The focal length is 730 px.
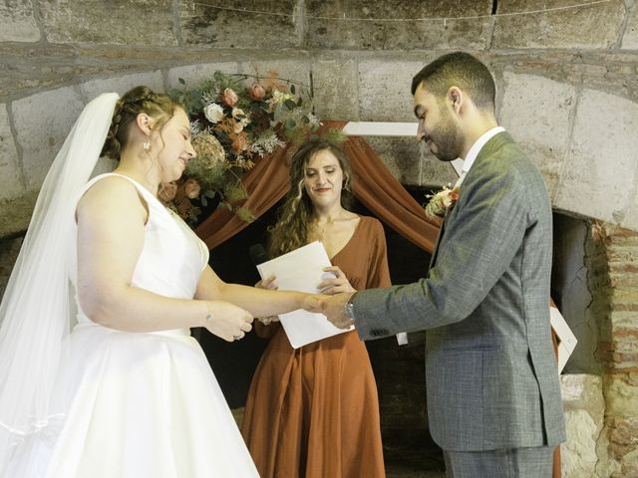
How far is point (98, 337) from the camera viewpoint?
87.2 inches

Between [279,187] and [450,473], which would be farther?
[279,187]

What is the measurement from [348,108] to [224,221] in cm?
93

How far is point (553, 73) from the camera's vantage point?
3.88 metres

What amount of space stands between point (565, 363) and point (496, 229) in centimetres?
218

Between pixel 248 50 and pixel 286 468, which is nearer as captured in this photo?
pixel 286 468

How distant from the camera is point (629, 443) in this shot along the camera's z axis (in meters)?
3.79

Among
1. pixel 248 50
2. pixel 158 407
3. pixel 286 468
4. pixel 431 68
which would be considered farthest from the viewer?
pixel 248 50

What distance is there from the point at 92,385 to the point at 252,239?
2.79 metres

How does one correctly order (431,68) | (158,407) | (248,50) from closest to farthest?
1. (158,407)
2. (431,68)
3. (248,50)

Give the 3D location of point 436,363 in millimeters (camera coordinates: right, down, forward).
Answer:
(379, 405, 2350)

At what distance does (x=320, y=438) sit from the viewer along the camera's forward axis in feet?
10.4

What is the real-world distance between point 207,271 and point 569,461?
2.29 m

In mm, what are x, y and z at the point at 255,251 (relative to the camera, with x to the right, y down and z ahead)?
(-298, 59, 3424)

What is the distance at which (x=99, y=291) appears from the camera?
2.04m

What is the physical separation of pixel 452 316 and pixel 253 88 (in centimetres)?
181

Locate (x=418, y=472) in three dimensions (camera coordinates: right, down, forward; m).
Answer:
(0.62, 1.47, 4.55)

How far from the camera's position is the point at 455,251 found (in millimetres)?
2211

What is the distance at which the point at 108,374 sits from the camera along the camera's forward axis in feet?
7.02

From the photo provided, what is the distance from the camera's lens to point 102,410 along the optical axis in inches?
82.4

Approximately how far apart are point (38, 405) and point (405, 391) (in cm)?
332

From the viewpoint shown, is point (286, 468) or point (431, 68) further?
point (286, 468)

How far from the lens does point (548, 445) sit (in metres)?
2.21
